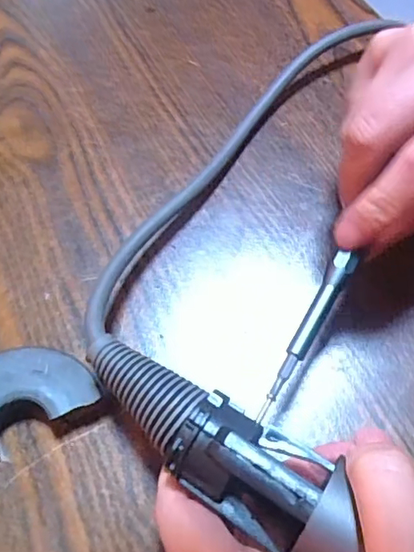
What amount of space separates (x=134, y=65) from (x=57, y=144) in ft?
0.22

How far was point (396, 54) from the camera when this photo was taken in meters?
0.19

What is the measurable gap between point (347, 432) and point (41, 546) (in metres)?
0.11

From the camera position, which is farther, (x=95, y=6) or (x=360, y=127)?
(x=95, y=6)

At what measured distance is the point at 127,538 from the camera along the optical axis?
0.19 meters

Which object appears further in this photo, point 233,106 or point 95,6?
point 95,6

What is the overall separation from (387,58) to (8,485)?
20.5cm

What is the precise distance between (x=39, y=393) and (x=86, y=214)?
0.09 metres

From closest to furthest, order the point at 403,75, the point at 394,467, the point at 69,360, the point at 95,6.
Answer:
1. the point at 394,467
2. the point at 403,75
3. the point at 69,360
4. the point at 95,6

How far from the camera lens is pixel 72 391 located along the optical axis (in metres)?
0.20

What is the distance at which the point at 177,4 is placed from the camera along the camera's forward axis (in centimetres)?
31.9

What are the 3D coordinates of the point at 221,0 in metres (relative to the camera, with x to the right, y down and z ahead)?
(0.009, -0.164, 0.316)

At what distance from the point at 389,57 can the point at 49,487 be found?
197mm

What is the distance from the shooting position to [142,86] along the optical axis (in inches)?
11.31

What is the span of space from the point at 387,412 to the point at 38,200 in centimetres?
17.6

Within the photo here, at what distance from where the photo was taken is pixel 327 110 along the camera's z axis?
27.8 centimetres

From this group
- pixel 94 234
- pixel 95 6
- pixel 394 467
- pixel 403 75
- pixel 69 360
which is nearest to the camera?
pixel 394 467

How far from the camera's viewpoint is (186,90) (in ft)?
0.94

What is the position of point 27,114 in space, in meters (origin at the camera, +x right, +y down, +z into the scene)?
(-0.092, -0.084, 0.280)

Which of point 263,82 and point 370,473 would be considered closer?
point 370,473

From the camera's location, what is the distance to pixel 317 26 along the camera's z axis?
1.009ft

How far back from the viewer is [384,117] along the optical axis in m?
0.18

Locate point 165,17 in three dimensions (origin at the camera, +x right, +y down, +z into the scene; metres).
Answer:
(-0.024, -0.152, 0.313)
